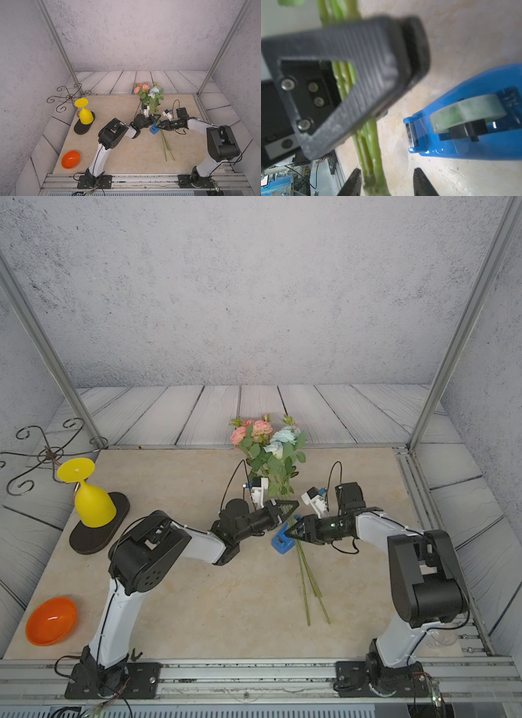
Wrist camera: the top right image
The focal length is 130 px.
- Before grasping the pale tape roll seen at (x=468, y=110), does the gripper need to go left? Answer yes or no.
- No.
